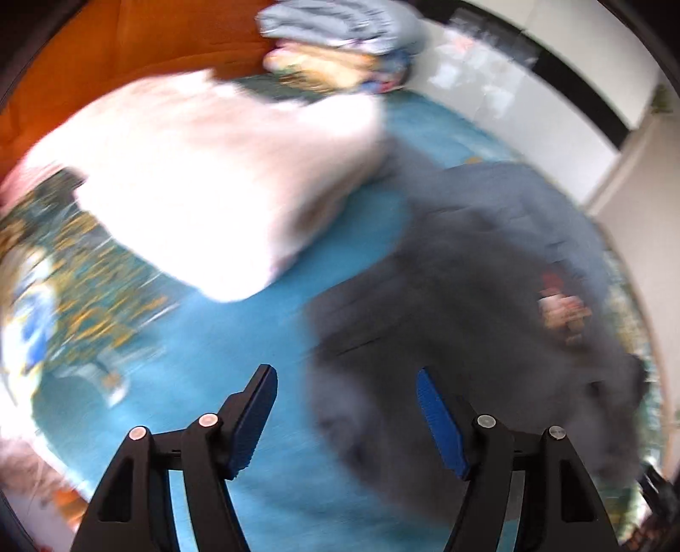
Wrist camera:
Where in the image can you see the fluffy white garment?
column 229, row 178
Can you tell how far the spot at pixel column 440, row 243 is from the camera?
287 mm
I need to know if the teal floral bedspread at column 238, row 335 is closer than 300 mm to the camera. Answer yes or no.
yes
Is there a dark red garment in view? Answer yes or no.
no
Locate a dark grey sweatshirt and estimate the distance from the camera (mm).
column 459, row 322, 231 mm
